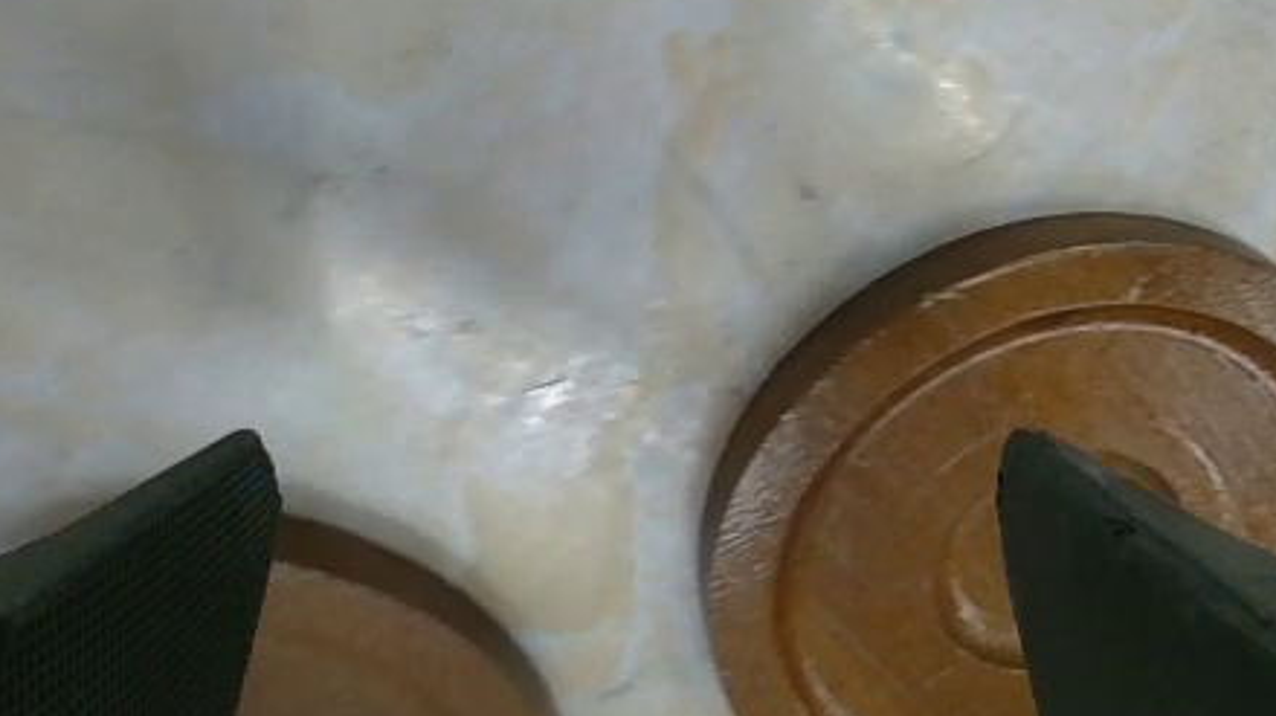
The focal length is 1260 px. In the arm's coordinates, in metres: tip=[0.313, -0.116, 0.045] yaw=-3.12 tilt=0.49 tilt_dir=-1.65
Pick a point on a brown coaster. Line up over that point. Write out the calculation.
Brown coaster: at (1106, 331)
Spot straight below the gripper: (623, 356)
Error right in the image ≈ 0.067 m
Error up in the image ≈ 0.005 m
Image right, in the arm's axes = (cos(yaw), sin(yaw)) = (cos(-3.12), sin(-3.12)) = (-1.000, -0.022)
Image up, in the arm's axes = (-sin(yaw), cos(yaw)) = (0.022, -1.000)
Move = error right · image right + error up · image up = 0.067 · (-1.000, -0.022) + 0.005 · (0.022, -1.000) = (-0.067, -0.006) m
Target = tip + move = (0.313, -0.116) + (-0.067, -0.006) = (0.246, -0.122) m
Length of the move = √((-0.067)² + (-0.006)²) = 0.067 m
Lined up to begin with (within 0.02 m)? 0.067 ≥ 0.02, so no
